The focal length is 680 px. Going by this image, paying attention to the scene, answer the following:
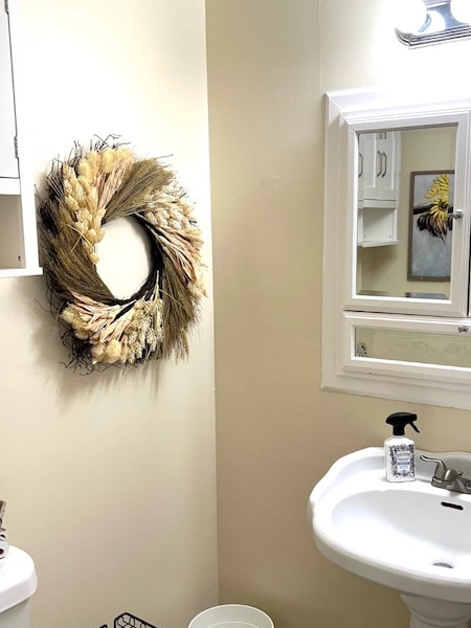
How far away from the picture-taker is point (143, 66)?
1.97 metres

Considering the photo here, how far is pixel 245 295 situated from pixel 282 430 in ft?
1.48

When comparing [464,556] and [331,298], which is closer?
[464,556]

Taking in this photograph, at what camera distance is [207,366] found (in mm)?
2303

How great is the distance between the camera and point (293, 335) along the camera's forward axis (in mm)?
2127

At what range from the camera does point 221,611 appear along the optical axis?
2.31 m

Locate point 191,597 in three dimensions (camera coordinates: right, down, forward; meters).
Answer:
(-0.15, 0.95, 2.30)

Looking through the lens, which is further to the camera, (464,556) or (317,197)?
(317,197)

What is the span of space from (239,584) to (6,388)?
1181mm

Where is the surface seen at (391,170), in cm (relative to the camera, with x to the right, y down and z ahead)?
(43, -40, 187)

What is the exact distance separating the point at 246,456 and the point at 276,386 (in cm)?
28

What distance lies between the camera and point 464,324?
177 centimetres

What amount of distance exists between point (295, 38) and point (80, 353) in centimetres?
110

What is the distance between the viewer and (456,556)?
5.64ft

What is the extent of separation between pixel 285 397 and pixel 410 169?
0.81 metres

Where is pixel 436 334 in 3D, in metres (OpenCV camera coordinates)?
(0.55, 0.06, 1.84)

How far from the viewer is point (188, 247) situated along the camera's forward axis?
6.63ft

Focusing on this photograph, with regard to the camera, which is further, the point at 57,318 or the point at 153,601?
the point at 153,601

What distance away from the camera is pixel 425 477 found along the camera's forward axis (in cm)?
186

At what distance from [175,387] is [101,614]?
689mm

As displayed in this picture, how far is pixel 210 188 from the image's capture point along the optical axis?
2.25 m
